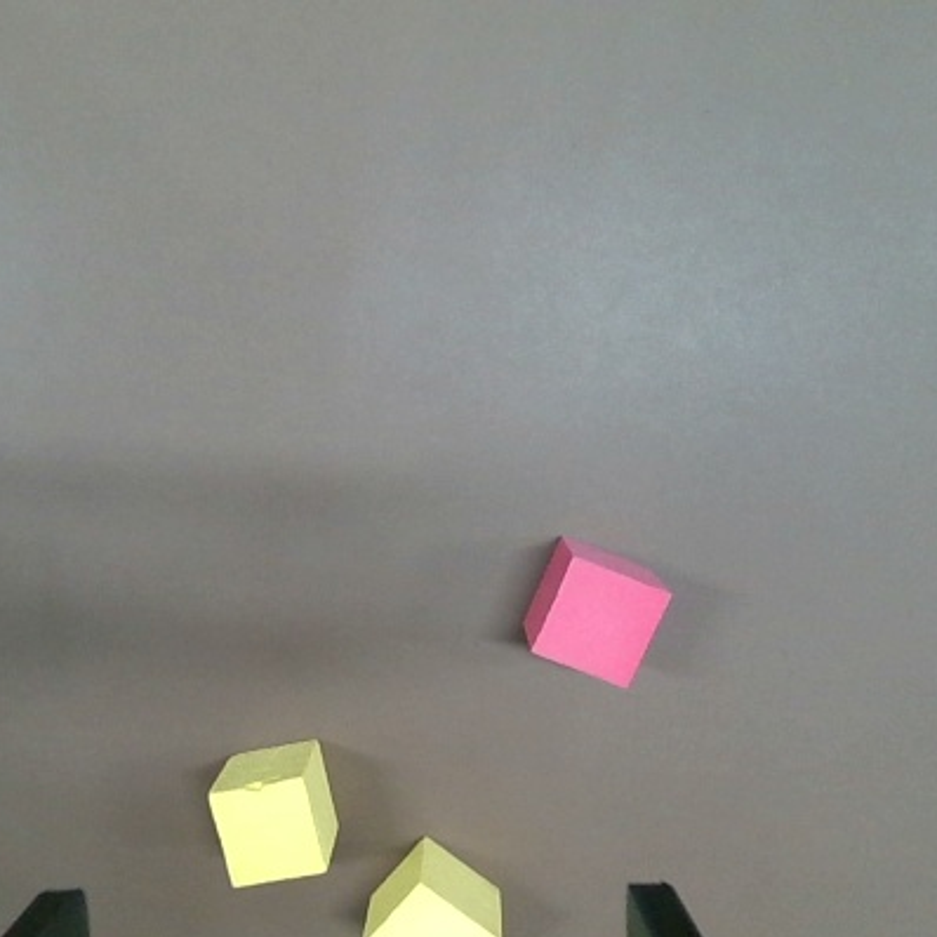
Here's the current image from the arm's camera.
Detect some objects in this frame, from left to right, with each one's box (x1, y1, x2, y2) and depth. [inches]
yellow cube: [210, 739, 339, 888]; 21.0 in
pink cube: [525, 537, 671, 687]; 19.6 in

